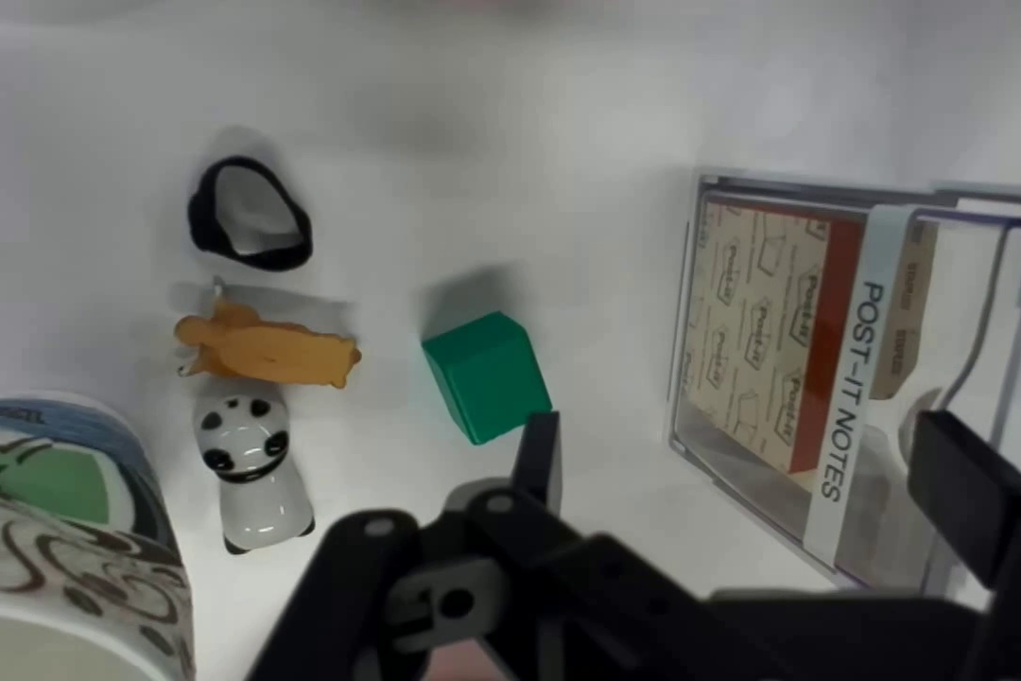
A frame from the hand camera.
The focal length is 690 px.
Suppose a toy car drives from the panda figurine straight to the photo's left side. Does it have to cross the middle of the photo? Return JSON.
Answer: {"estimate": "no"}
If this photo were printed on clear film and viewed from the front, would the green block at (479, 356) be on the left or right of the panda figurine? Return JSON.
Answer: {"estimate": "right"}
